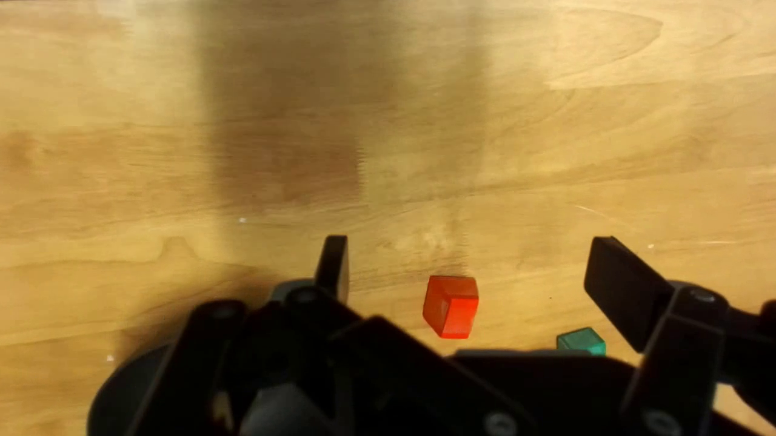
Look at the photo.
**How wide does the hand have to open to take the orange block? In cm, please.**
4.4 centimeters.

